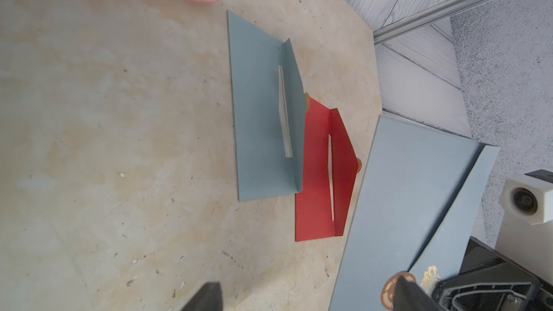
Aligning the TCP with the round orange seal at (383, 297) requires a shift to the right.
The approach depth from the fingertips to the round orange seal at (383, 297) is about 5 cm.
